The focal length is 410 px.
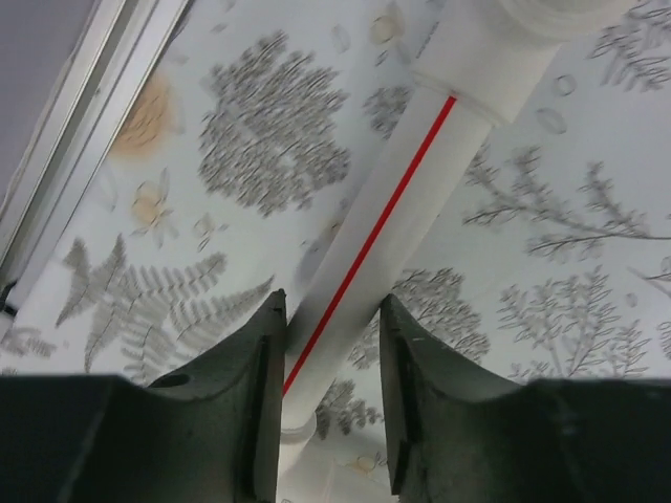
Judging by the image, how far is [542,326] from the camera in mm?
161

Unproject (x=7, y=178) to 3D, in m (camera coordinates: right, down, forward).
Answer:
(-0.154, -0.034, 0.188)

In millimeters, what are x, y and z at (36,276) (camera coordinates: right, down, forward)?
(-144, 11, 192)

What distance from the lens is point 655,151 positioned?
136 millimetres

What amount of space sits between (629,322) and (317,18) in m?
0.159

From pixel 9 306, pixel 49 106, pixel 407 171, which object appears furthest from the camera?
pixel 9 306

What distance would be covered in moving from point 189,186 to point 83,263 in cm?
6.4

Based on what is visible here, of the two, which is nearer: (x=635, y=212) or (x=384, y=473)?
(x=384, y=473)

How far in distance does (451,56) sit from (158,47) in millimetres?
108

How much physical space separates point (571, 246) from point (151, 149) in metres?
0.162

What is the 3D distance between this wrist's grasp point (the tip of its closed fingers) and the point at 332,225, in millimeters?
31

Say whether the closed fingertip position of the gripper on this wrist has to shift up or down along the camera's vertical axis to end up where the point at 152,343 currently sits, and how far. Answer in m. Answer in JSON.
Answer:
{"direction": "down", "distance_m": 0.022}

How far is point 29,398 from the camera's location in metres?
0.033

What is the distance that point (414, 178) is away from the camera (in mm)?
119

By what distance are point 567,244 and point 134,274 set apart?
0.571 feet

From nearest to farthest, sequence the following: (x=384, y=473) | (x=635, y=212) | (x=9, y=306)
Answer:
(x=384, y=473) < (x=635, y=212) < (x=9, y=306)

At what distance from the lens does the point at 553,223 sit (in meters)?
0.147

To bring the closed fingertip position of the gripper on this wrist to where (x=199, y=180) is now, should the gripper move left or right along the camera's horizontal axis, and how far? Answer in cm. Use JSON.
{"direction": "left", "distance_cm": 5.3}

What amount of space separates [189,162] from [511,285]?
0.132 meters

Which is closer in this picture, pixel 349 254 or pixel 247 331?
pixel 247 331

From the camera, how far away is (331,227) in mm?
158

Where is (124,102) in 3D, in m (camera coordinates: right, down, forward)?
(-0.086, -0.059, 0.160)

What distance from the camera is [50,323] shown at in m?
0.190

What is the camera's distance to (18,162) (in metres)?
0.185

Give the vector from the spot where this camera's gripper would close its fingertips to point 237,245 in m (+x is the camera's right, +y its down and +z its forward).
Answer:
(-0.040, -0.022, 0.016)

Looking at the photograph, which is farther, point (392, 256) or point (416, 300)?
point (416, 300)

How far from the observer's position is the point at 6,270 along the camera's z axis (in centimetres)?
19.9
